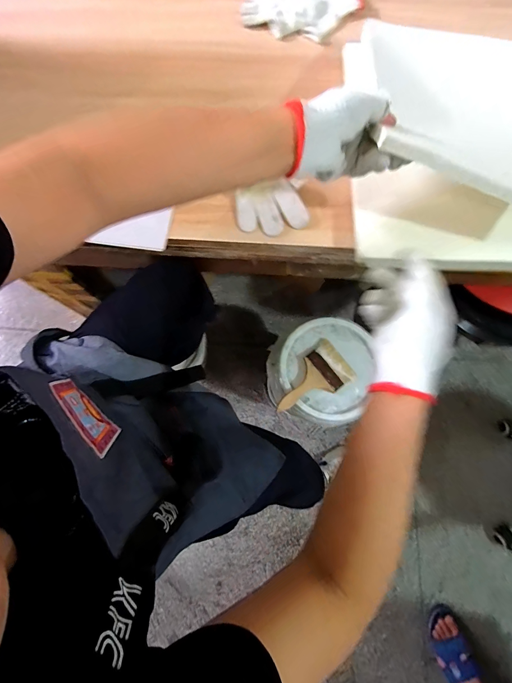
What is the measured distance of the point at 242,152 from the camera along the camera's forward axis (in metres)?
0.280

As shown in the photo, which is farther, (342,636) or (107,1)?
(107,1)

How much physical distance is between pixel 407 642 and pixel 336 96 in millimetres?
1420

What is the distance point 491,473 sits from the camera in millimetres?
1196

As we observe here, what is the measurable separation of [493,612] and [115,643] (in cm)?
142.0

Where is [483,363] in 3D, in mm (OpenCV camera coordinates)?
(864, 83, 1246)

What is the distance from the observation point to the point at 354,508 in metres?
0.304

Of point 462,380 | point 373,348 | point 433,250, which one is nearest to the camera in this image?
point 373,348

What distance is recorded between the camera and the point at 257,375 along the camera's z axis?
121.6 cm

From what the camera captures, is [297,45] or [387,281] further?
[297,45]

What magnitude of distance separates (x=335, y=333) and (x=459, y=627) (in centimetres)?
101.1

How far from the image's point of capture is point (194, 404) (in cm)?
60.5

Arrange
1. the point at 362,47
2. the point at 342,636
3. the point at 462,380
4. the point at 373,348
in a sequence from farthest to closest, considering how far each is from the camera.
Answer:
the point at 462,380 → the point at 362,47 → the point at 373,348 → the point at 342,636

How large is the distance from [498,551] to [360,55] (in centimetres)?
141.4

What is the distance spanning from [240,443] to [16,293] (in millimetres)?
1188

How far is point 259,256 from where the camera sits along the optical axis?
47.6 cm

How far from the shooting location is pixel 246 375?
47.85 inches

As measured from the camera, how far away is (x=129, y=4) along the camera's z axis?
1.766ft

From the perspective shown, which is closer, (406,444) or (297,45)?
(406,444)

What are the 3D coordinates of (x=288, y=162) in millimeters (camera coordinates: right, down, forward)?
(30, -171, 298)

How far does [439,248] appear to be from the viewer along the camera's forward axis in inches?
16.35

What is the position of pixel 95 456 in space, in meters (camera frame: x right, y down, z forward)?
(-0.141, 0.100, 0.275)

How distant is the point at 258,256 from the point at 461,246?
269 millimetres
